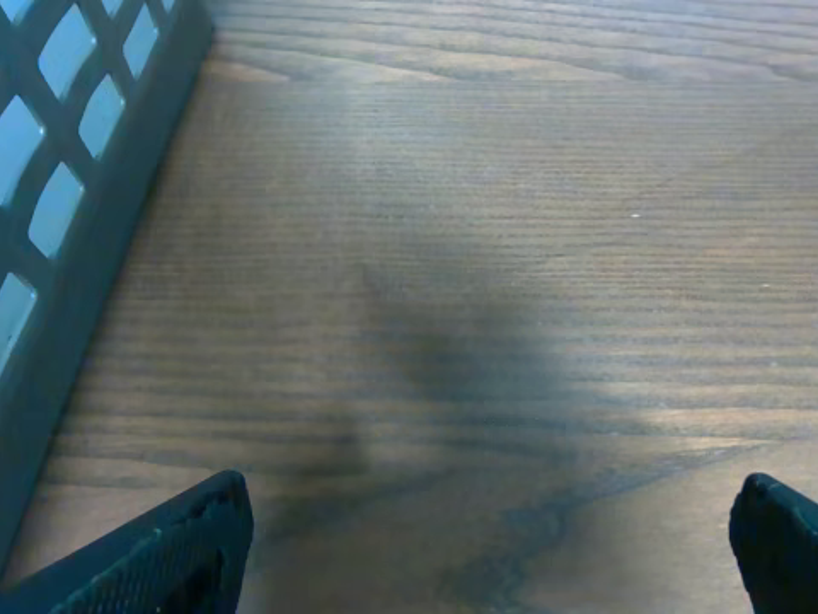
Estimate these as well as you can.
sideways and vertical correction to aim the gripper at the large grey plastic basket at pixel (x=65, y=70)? 0.112 meters to the left, 0.065 meters up.
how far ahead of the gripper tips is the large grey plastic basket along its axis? 0.088 meters.
